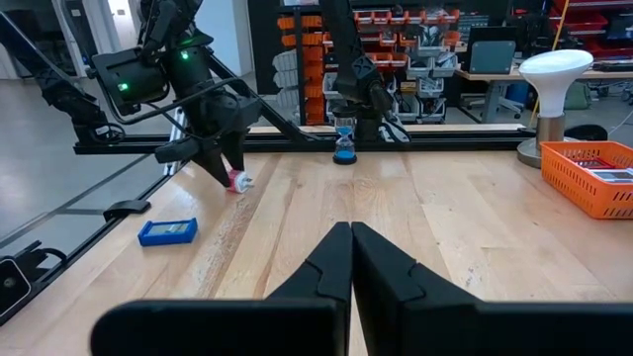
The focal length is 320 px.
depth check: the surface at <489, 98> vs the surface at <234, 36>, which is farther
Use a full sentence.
Between the surface at <489, 98> and the surface at <234, 36>, the object deeper in the scene is the surface at <234, 36>.
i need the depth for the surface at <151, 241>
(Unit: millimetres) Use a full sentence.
In this image, the depth of the surface at <151, 241> is roughly 393 millimetres.
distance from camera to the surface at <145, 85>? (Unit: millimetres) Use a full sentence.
From where the picture was taken, the surface at <145, 85> is about 400 millimetres away.
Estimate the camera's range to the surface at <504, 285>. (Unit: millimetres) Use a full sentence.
The camera is separated from the surface at <504, 285> by 314 millimetres.
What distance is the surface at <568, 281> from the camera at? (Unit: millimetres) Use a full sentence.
The surface at <568, 281> sits 314 millimetres from the camera.
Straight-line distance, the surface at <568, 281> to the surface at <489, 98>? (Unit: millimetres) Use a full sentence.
The real-world distance between the surface at <568, 281> and the surface at <489, 98> is approximately 2471 millimetres.
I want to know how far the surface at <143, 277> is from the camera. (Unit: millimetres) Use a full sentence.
The depth of the surface at <143, 277> is 344 millimetres.
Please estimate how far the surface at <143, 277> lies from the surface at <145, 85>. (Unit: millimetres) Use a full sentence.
Between the surface at <143, 277> and the surface at <145, 85>, the distance is 233 millimetres.
